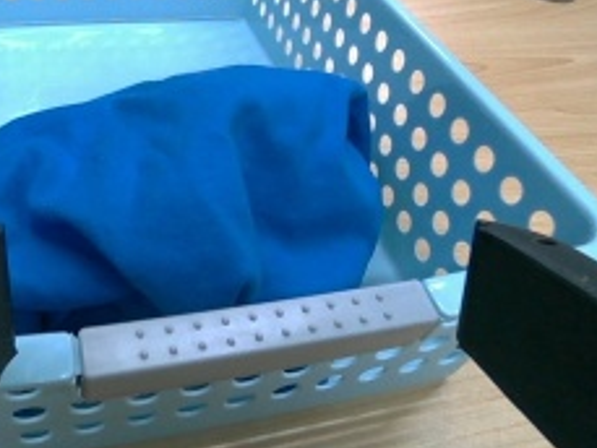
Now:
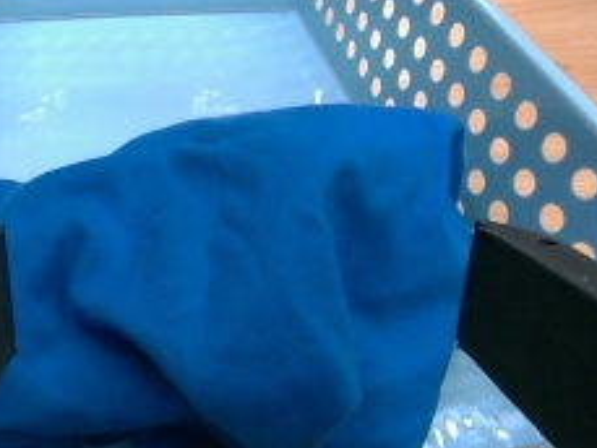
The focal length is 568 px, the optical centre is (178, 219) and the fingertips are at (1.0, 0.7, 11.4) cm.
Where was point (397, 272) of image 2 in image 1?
[302, 198]
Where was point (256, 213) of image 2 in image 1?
[177, 136]
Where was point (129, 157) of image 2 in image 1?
[80, 107]
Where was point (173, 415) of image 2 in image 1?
[112, 293]
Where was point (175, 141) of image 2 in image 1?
[119, 94]
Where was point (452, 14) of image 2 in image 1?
[361, 6]
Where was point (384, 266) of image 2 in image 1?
[290, 192]
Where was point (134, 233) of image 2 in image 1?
[80, 158]
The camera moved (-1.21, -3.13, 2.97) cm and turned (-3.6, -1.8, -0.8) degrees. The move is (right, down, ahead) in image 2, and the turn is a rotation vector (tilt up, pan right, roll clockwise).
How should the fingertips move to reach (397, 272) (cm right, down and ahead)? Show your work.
Match in image 1: (302, 198)
Lens distortion: small
With the camera's turn undone = (302, 198) rotated by (3.6, 1.8, 0.8) degrees = (322, 164)
Parallax in y = 164 - 272 = -108 px
Pixels from centre = 164 - 219 = -55 px
Depth = (focal length * move down - pixels from centre * move ahead) / parallax = (568 * (-3.13) - (-55) * 2.97) / (-108) = (-1777.84 - (-163.35)) / (-108) = -1614.49 / (-108) = 14.9 cm
Right of the camera = (x - centre x) * depth / focal length = (397 - 178) * 14.9 / 568 = 5.7 cm
Down from the camera = (y - centre y) * depth / focal length = (272 - 219) * 14.9 / 568 = 1.4 cm
From the fingertips = (right, down, depth) - fingertips = (5.7, 1.4, 14.9) - (1.0, 0.7, 11.4) = (4.7, 0.7, 3.5) cm
Would closing now pinch that exact spot? no
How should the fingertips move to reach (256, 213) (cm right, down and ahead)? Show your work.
Match in image 1: (177, 136)
Lens distortion: small
With the camera's turn undone = (177, 136) rotated by (3.6, 1.8, 0.8) degrees = (196, 99)
Parallax in y = 99 - 213 = -114 px
Pixels from centre = 99 - 219 = -120 px
Depth = (focal length * move down - pixels from centre * move ahead) / parallax = (568 * (-3.13) - (-120) * 2.97) / (-114) = (-1777.84 - (-356.4)) / (-114) = -1421.44 / (-114) = 12.5 cm
Right of the camera = (x - centre x) * depth / focal length = (256 - 178) * 12.5 / 568 = 1.7 cm
Down from the camera = (y - centre y) * depth / focal length = (213 - 219) * 12.5 / 568 = -0.1 cm
From the fingertips = (right, down, depth) - fingertips = (1.7, -0.1, 12.5) - (1.0, 0.7, 11.4) = (0.7, -0.8, 1.1) cm
Would closing now pinch that exact spot? maybe
